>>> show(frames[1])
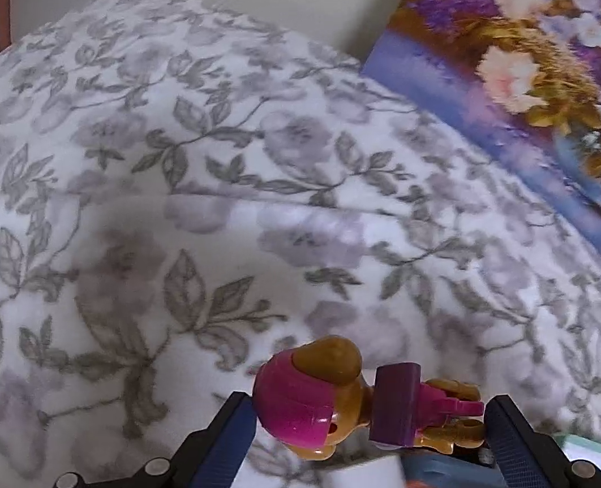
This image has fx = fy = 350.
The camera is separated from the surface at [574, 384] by 22.5 cm.
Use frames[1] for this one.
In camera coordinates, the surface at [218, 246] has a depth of 22.7 cm.
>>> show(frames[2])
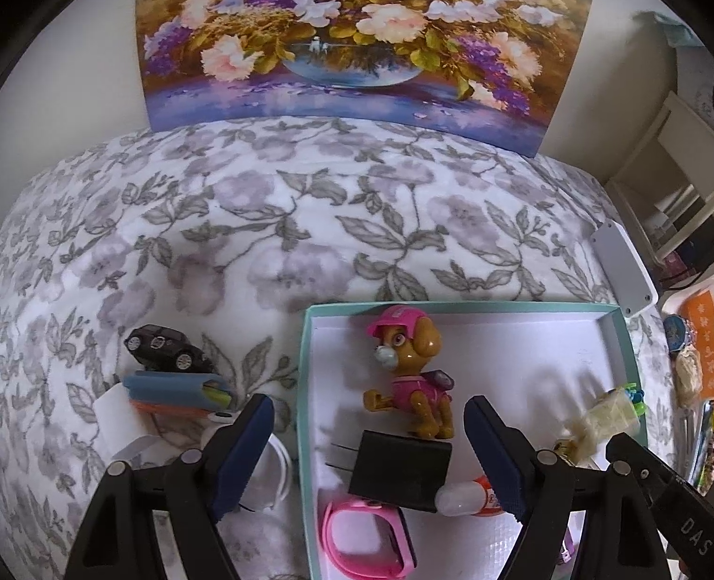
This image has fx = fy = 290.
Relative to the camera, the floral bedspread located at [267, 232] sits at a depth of 23.2 cm.
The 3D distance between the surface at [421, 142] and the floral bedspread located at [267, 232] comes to 22.6 cm.
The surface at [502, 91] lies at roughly 28.1 cm from the camera.
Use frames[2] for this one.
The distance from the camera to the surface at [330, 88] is 30.5 cm.
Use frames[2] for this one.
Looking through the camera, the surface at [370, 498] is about 12.2 cm away.
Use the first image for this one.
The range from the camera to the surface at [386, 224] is 25.2 cm.
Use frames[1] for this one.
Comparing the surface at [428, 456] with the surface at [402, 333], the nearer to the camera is the surface at [428, 456].
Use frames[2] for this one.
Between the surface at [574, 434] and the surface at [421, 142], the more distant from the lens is the surface at [421, 142].
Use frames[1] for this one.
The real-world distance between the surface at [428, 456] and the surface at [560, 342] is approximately 20.4 cm.
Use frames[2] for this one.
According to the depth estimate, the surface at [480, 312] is 19.4 cm from the camera.
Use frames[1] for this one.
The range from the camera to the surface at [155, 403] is 16.7 cm.
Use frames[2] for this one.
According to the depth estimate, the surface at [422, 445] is 13.6 cm from the camera.
